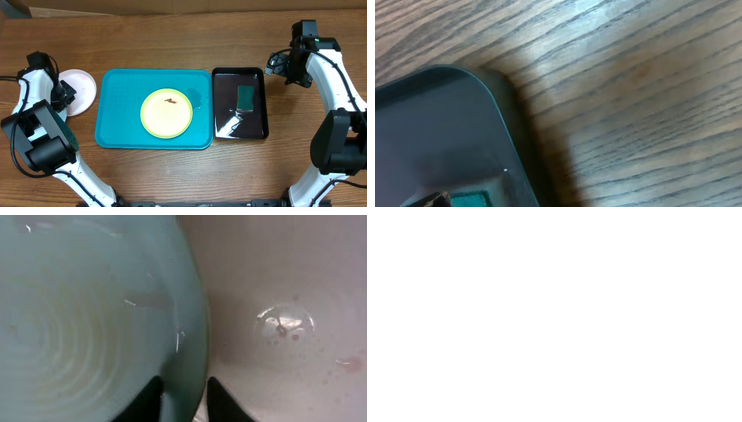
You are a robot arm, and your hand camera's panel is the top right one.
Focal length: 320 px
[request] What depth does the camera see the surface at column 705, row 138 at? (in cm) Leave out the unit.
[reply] 17.9
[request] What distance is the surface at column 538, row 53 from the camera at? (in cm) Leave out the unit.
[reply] 18.9
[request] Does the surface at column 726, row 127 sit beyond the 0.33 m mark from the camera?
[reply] no
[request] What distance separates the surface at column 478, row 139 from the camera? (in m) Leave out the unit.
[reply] 0.207
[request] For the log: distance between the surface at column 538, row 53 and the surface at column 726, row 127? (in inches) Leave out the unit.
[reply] 4.6
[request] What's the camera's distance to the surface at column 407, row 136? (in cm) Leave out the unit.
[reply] 21.7
